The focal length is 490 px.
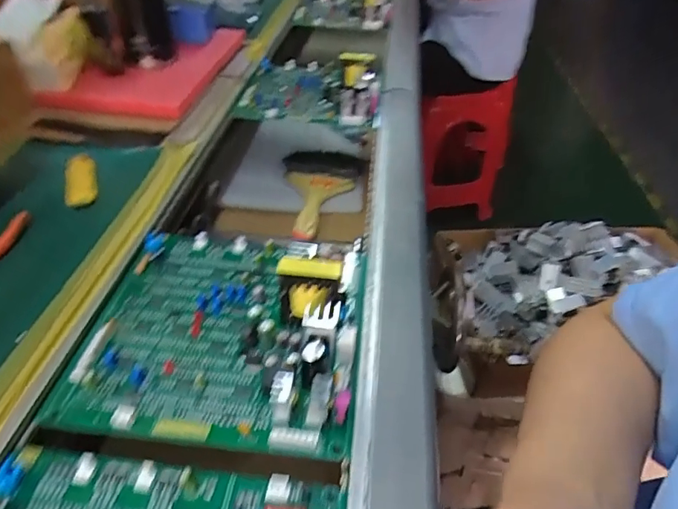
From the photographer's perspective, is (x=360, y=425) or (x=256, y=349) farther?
(x=256, y=349)

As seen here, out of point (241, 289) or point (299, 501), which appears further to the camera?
point (241, 289)

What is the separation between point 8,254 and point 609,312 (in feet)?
1.56

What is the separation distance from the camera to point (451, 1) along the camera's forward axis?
1.45 meters

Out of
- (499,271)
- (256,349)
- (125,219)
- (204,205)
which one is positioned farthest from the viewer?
(499,271)

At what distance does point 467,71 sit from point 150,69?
1192mm

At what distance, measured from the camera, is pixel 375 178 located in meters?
0.51

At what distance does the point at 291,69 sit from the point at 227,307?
1.663 feet

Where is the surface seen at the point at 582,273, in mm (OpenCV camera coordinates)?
(309, 24, 618)

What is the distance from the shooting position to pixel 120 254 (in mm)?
397

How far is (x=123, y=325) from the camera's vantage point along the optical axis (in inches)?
13.48

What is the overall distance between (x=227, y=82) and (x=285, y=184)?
0.15 m

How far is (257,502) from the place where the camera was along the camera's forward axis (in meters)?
0.26

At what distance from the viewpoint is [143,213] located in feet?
1.41

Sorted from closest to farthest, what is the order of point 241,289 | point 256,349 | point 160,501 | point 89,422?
point 160,501, point 89,422, point 256,349, point 241,289

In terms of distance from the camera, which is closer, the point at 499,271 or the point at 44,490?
the point at 44,490

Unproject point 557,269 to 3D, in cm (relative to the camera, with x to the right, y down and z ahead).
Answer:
(28.4, 1.9, 63.4)

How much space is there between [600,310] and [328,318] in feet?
0.60

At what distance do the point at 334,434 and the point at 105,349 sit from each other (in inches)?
6.39

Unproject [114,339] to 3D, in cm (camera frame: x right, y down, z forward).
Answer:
(-15.3, 5.8, 33.1)

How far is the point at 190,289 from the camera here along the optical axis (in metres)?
0.37

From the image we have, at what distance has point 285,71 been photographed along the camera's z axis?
0.75m

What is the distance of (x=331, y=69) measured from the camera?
0.74 meters
